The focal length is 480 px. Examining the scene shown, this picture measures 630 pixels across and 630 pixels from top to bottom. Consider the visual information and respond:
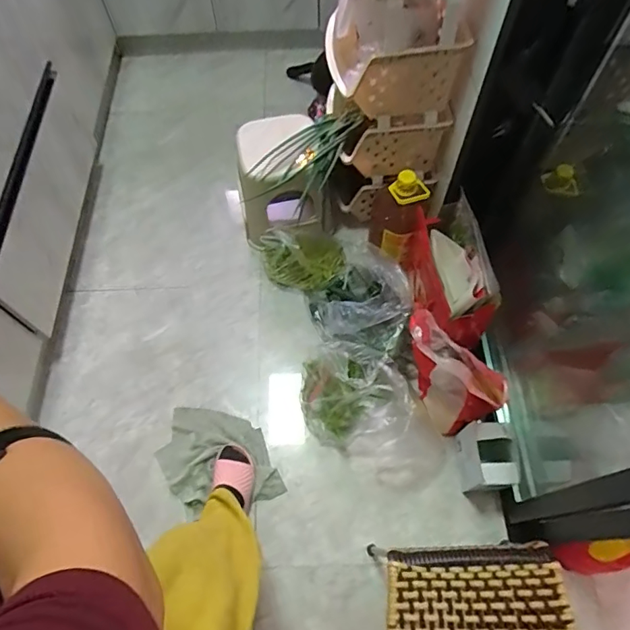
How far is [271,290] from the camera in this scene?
149.9 centimetres

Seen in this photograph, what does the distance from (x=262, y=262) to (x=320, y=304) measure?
0.813ft

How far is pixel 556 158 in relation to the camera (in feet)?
4.125

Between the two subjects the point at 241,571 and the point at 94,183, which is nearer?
the point at 241,571

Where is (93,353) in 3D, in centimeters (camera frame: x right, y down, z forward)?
(-64.3, 11.1, 140.5)

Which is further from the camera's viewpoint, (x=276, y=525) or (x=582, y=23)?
(x=276, y=525)

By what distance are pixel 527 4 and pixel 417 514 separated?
1.114 metres

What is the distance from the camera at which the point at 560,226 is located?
3.888ft

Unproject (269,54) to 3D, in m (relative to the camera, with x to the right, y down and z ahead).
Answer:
(-0.198, -1.133, 2.105)

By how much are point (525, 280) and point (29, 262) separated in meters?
1.321

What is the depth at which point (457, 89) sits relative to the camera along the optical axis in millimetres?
1196

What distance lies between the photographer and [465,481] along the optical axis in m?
1.216

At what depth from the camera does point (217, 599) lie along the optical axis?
0.537m

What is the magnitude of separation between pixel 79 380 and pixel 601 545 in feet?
4.508

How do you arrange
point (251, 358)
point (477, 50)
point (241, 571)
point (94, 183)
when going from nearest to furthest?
point (241, 571)
point (477, 50)
point (251, 358)
point (94, 183)

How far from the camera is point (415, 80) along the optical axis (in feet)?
3.778

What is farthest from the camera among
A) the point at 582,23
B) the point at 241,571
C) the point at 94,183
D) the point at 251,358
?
the point at 94,183

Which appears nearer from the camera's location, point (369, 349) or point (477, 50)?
point (477, 50)

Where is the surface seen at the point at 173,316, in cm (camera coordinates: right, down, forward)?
(-42.0, 0.3, 143.2)

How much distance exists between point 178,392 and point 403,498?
2.194ft

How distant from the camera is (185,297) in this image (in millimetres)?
1447

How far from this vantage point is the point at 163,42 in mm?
1941

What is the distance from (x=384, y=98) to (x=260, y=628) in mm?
1280
